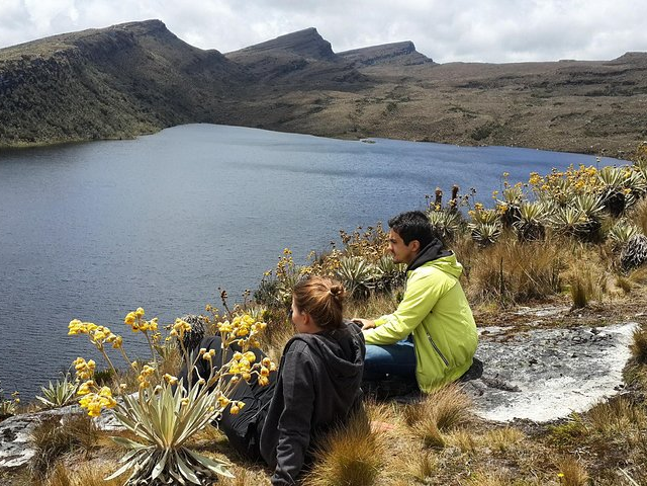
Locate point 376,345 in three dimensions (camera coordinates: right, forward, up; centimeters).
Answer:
(38, 390, -73)

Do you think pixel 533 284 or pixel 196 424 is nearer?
pixel 196 424

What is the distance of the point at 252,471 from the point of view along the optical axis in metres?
3.06

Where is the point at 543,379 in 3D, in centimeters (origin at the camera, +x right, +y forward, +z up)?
(156, 387, -97)

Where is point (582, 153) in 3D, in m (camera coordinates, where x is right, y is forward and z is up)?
(31.18, 65.47, 10.75)

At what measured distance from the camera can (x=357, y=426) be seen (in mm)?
3026

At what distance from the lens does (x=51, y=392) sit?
6966 mm

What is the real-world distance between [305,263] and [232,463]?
37.8 feet

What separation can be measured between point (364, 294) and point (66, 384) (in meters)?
4.25

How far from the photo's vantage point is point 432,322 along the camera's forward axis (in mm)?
3744

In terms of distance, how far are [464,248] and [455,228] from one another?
1112 millimetres

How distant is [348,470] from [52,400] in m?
5.26

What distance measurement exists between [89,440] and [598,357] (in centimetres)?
361

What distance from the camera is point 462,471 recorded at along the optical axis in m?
2.81

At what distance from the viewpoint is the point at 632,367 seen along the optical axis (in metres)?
3.75

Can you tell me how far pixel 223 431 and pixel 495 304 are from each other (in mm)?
4208

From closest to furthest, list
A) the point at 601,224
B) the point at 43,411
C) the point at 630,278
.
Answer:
the point at 43,411
the point at 630,278
the point at 601,224

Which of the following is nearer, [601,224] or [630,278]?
[630,278]

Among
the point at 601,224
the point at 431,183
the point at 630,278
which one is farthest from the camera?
the point at 431,183

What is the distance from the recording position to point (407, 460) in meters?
2.90

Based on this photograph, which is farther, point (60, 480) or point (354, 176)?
point (354, 176)

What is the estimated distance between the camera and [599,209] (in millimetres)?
8233

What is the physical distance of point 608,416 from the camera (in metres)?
3.03
